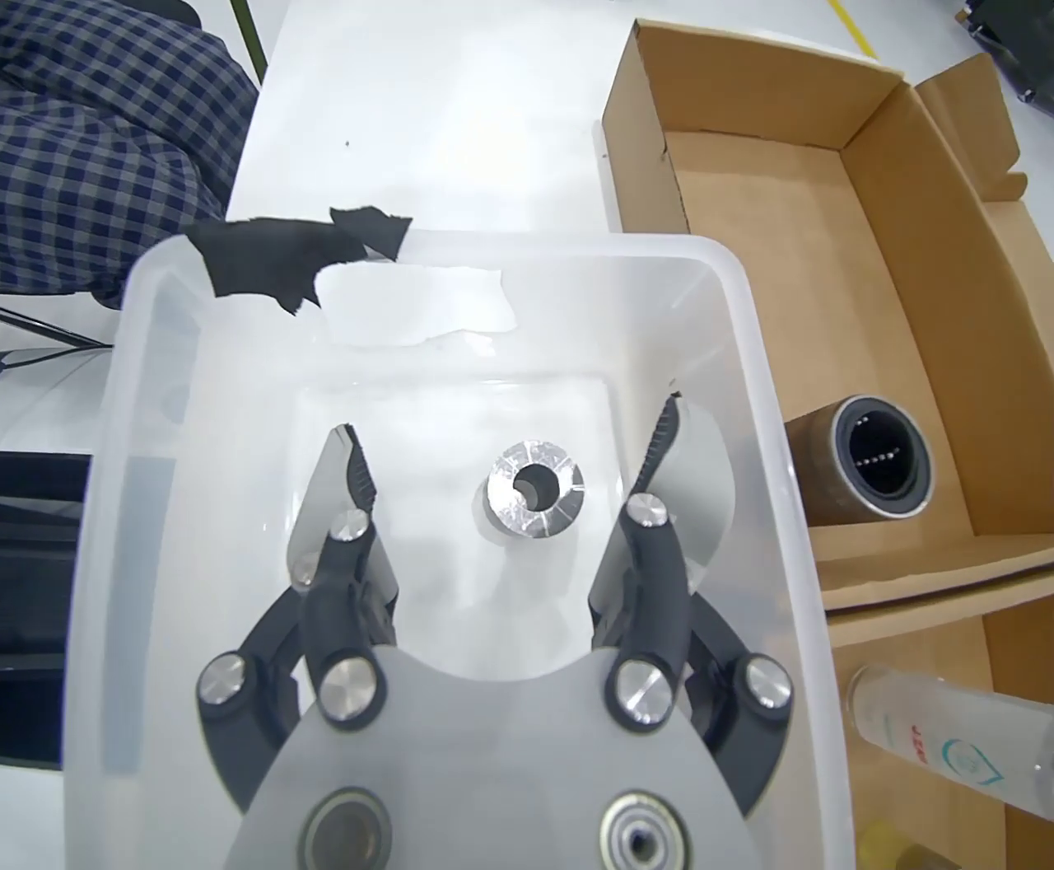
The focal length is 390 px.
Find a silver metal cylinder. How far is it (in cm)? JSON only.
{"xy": [532, 490], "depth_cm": 16.0}
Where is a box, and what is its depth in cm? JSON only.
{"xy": [869, 207], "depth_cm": 27.3}
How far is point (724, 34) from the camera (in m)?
0.22
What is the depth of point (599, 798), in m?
0.05
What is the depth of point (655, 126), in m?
0.20
